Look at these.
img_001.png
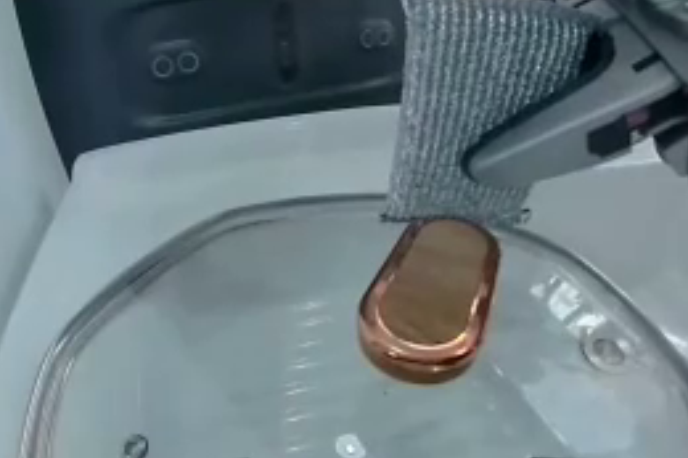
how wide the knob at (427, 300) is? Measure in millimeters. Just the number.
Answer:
37
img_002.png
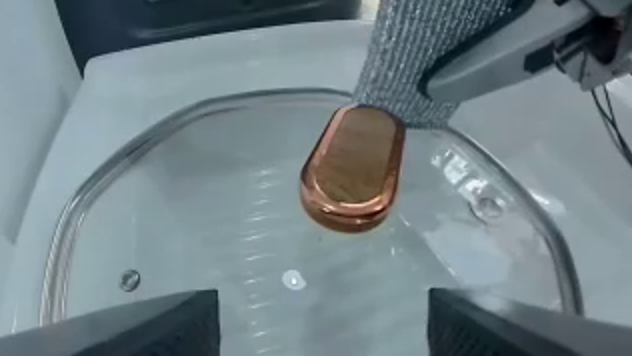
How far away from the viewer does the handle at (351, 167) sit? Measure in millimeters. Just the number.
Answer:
119
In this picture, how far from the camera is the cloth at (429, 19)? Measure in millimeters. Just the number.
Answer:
155
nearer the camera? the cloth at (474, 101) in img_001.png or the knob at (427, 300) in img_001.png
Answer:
knob
